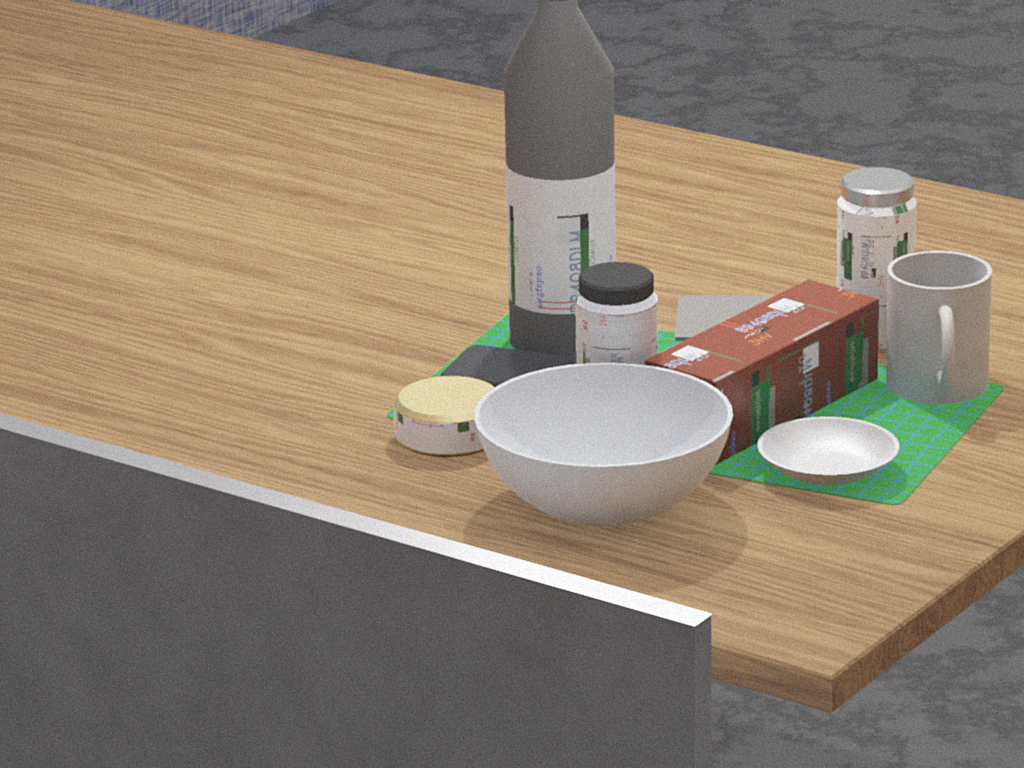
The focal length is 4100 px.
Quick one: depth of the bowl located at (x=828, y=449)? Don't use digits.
three hundred fifteen centimetres

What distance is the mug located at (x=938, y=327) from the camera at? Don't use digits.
three hundred twenty-one centimetres

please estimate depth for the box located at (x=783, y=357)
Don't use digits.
three hundred seventeen centimetres

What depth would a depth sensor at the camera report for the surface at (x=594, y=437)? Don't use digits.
three hundred thirteen centimetres

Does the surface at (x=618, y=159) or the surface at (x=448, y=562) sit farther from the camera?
the surface at (x=618, y=159)

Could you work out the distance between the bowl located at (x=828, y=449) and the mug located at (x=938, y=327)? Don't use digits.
fourteen centimetres

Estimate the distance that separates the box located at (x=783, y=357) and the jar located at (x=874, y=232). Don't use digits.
seventeen centimetres

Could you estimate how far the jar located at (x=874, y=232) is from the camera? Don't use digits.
three hundred twenty-nine centimetres

